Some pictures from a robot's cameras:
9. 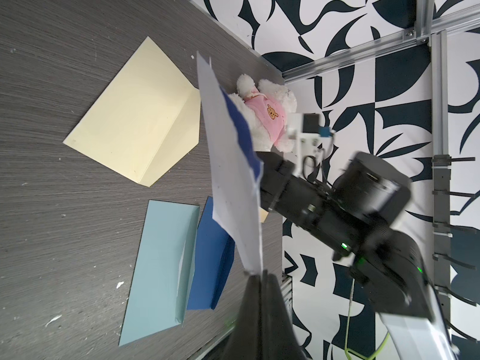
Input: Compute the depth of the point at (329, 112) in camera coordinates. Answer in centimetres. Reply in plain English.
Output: 68.5 cm or so.
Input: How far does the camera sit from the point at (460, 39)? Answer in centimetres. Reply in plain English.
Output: Approximately 45.2 cm.
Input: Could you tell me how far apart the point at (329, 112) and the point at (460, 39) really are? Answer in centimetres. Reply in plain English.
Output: Best guess: 35.6 cm.
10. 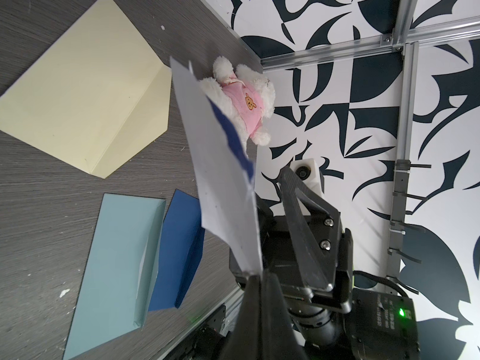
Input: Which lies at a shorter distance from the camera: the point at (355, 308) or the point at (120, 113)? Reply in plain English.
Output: The point at (355, 308), it seems.
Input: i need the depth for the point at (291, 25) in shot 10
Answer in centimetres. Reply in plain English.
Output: 54.3 cm or so.
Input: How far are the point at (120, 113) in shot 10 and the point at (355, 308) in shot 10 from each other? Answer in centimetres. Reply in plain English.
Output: Around 39.4 cm.
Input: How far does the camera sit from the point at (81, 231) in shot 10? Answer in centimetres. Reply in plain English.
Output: Estimated at 31.0 cm.
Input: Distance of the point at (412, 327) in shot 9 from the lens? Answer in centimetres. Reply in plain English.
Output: It's about 20.9 cm away.
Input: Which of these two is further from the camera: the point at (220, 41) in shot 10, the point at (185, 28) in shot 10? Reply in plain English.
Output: The point at (220, 41) in shot 10 lies farther out.
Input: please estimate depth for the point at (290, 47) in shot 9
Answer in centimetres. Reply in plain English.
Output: 61.6 cm or so.
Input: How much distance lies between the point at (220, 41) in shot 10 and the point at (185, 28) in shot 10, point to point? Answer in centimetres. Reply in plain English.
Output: About 12.0 cm, straight-line.
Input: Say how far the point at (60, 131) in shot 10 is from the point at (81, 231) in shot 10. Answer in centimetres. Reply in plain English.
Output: Estimated: 12.9 cm.
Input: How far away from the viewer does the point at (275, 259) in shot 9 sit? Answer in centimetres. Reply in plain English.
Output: Roughly 70.8 cm from the viewpoint.
